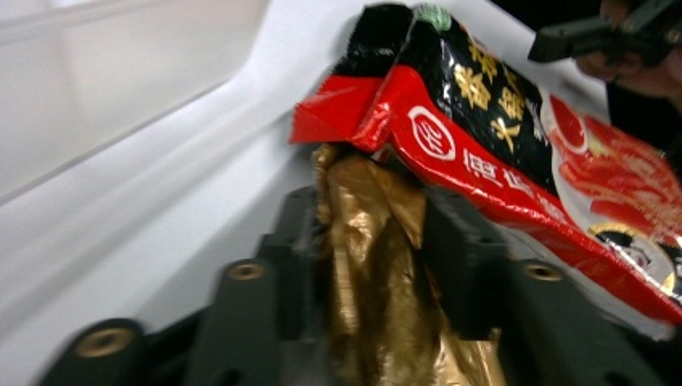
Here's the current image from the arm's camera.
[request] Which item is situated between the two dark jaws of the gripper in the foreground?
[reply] A crumpled, shiny metallic wrapper is between the two jaws.
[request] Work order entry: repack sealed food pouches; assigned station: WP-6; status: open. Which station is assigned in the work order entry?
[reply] The assigned station is WP-6.
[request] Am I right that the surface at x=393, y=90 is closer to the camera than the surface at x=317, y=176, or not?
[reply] no
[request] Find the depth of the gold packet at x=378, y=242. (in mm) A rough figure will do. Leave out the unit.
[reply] 88
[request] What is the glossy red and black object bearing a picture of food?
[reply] A food packet
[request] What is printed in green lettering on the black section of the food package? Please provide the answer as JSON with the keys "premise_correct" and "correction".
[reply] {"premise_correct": false, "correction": "The large lettering on the black section is gold or yellow, not green, and consists of Chinese characters."}
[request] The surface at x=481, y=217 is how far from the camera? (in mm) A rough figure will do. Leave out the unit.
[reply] 82
